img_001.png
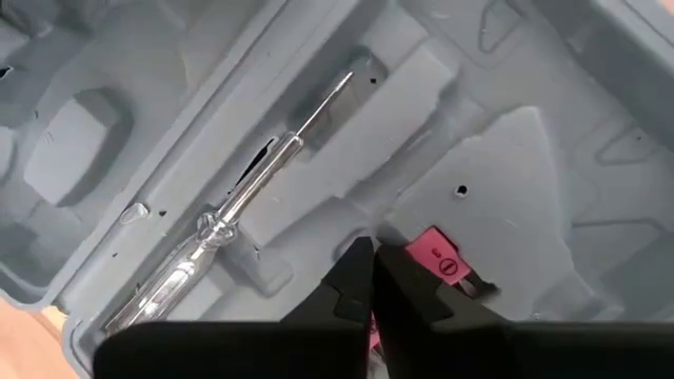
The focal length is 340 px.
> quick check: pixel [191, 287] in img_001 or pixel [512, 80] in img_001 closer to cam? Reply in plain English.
The nearer to the camera, of pixel [191, 287] in img_001 and pixel [512, 80] in img_001, is pixel [512, 80] in img_001.
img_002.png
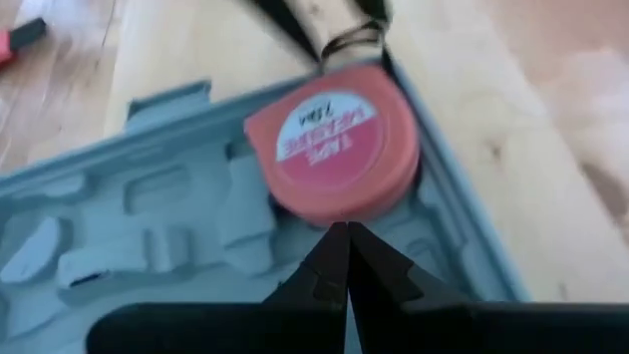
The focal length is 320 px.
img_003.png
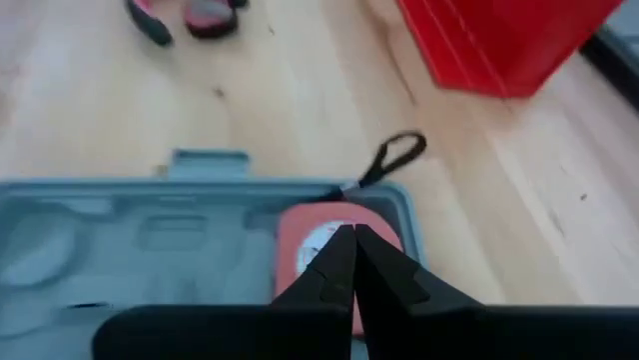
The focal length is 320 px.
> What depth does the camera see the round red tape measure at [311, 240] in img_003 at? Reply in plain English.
The estimated depth of the round red tape measure at [311, 240] in img_003 from the camera is 143 mm.
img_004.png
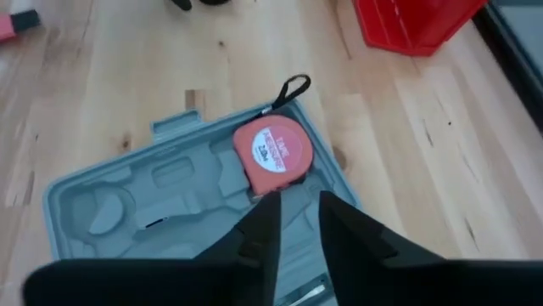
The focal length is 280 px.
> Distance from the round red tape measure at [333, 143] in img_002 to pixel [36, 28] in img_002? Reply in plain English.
A straight line from pixel [36, 28] in img_002 to the round red tape measure at [333, 143] in img_002 would be 240 mm long.
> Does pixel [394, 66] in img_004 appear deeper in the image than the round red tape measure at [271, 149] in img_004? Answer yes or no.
Yes.
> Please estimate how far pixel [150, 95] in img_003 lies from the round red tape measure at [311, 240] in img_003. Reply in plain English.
As the crow flies, pixel [150, 95] in img_003 to the round red tape measure at [311, 240] in img_003 is 160 mm.
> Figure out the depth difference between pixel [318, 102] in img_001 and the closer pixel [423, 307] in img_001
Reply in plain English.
How much farther pixel [318, 102] in img_001 is than pixel [423, 307] in img_001 from the camera: 32 mm.
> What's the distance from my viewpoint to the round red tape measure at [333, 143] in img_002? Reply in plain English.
The round red tape measure at [333, 143] in img_002 appears at a camera distance of 110 mm.
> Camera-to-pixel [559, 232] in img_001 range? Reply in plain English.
The camera is separated from pixel [559, 232] in img_001 by 90 mm.
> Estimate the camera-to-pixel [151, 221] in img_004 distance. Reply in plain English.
Along the camera's viewing axis, pixel [151, 221] in img_004 is 199 mm out.
